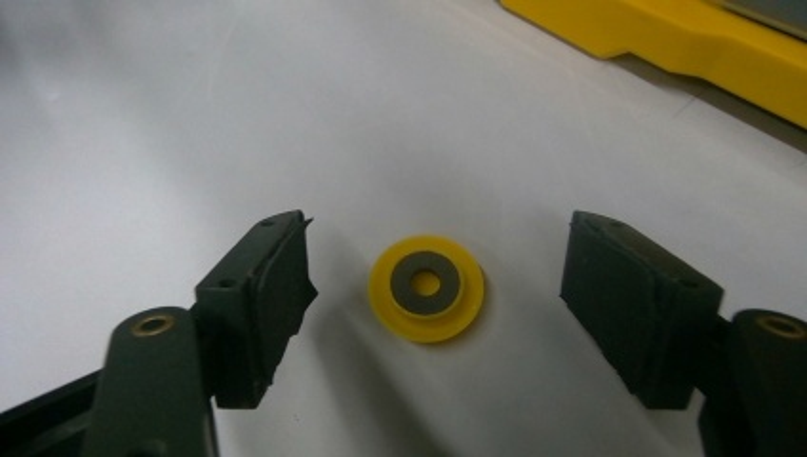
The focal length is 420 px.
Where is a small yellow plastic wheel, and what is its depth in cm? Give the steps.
Pixel: (427, 280)
Edges: (368, 289), (482, 289)
Size in pixels = 482 - 368 = 114 px
True size ≈ 2.9 cm
Distance from the camera = focal length * true size / size in pixels = 420 * 2.9 / 114 = 10.7 cm
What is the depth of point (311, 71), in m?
0.16
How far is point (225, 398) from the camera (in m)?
0.07
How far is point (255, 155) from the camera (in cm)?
13.9
